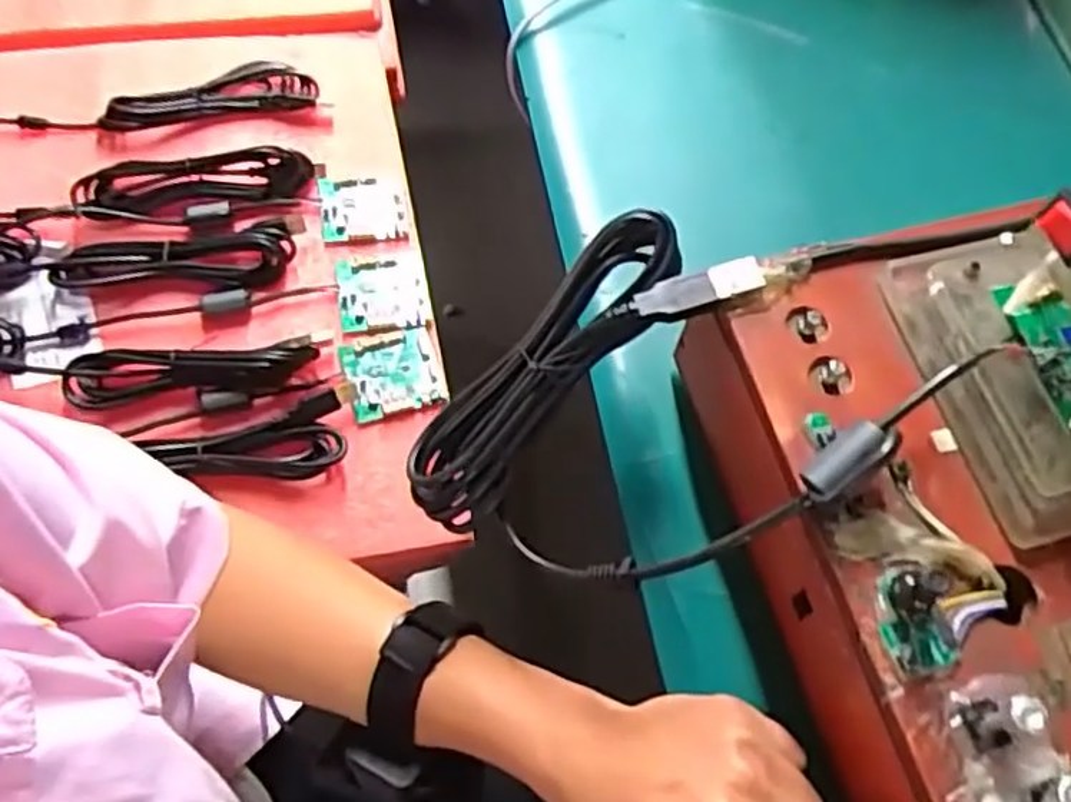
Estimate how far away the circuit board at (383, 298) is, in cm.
60.7
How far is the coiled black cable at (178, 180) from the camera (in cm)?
61.8
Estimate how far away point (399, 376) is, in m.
0.58
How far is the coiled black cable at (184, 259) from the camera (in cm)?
59.7
